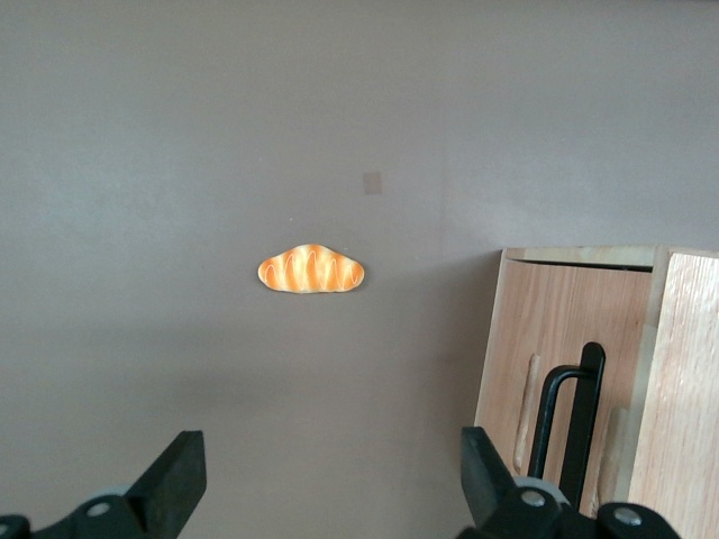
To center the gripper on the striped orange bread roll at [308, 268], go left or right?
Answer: Left
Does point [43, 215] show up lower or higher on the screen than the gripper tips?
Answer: Higher
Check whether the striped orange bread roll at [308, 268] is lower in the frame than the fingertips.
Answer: No
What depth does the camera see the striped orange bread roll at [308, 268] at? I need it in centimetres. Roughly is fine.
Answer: 55 centimeters
